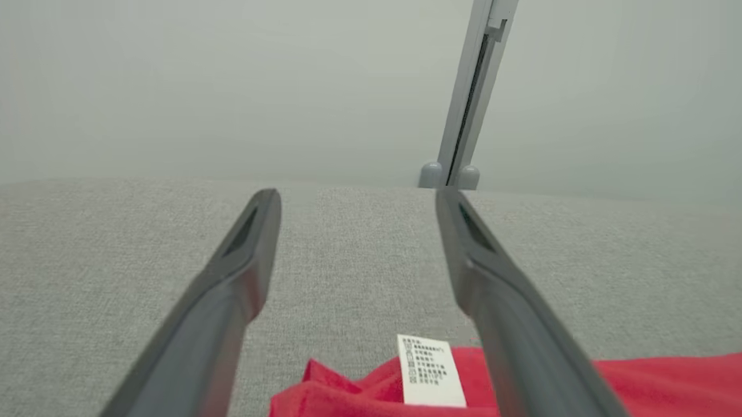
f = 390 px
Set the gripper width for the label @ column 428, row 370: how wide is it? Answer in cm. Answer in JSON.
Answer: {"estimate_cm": 2.5}
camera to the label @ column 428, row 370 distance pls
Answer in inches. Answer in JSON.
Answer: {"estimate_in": 6.7}
